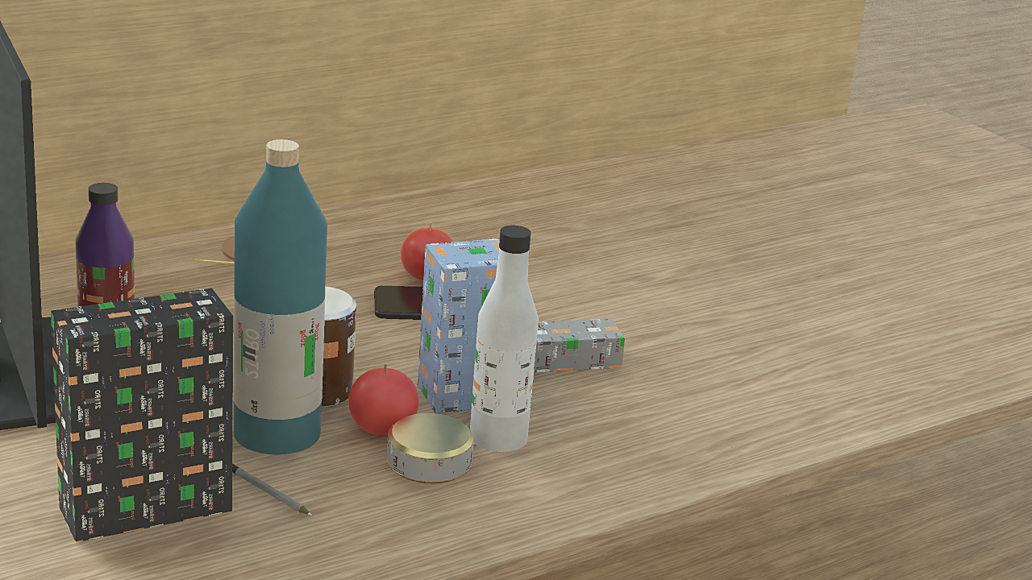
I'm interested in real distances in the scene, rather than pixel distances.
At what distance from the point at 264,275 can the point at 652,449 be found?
1.455 feet

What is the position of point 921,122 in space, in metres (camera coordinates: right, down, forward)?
(0.648, -0.268, 2.786)

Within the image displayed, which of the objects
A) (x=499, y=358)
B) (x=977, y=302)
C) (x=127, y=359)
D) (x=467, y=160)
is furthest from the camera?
(x=467, y=160)

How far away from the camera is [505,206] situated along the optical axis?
2.34 metres

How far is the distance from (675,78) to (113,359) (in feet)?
4.83

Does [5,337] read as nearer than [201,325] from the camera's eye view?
No

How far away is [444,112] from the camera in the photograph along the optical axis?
8.409 feet

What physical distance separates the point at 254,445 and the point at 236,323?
5.04 inches

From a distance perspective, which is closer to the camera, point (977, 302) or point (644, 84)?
point (977, 302)

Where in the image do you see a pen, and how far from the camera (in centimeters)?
(269, 490), 165.9 centimeters

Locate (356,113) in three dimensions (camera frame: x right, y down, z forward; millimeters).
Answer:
(-226, -250, 2478)

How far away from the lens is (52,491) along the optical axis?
5.377ft

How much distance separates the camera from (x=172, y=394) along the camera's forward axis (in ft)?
5.08

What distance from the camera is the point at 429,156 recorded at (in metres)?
2.58

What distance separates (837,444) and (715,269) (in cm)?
43.1

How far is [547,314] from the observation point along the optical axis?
6.751ft

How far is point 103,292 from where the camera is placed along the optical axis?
1830 mm

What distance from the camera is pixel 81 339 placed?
1484mm
